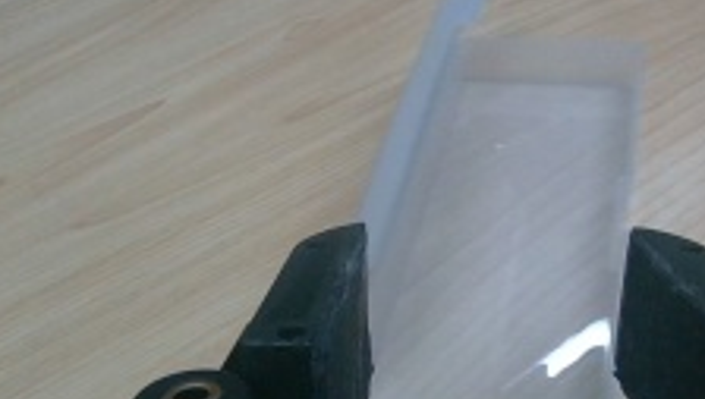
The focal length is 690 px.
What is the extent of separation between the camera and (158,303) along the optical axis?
237 mm

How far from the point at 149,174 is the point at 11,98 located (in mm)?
107

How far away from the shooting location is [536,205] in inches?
9.11

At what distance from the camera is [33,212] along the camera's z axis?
0.934ft

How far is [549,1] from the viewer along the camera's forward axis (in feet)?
1.04

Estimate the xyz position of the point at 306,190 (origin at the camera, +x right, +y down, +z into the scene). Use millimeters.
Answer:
(-16, -3, 260)

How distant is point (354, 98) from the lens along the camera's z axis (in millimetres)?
294

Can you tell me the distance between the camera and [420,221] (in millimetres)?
238

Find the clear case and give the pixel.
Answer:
(508, 262)

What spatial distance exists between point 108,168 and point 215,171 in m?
0.05

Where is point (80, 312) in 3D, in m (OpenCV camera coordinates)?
(-0.092, 0.039, 0.242)

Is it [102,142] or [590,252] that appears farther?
[102,142]

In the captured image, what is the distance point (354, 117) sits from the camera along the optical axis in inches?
11.24

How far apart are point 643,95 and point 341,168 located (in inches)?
4.74

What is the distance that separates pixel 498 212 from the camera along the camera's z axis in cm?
23.3

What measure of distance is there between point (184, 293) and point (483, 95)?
138 millimetres

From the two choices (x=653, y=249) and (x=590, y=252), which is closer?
(x=653, y=249)
